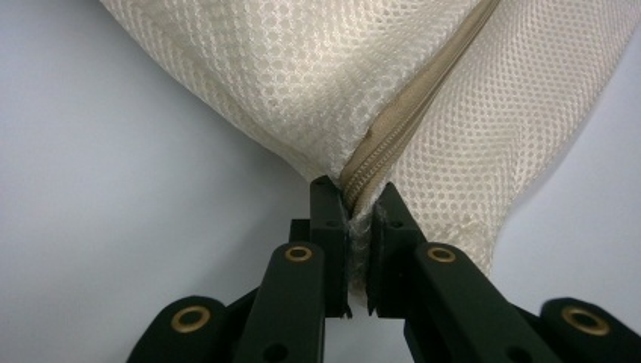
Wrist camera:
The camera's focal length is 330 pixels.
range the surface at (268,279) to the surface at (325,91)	63 mm
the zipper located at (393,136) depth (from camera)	96 mm
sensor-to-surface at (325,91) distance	103 mm
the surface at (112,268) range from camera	117 mm
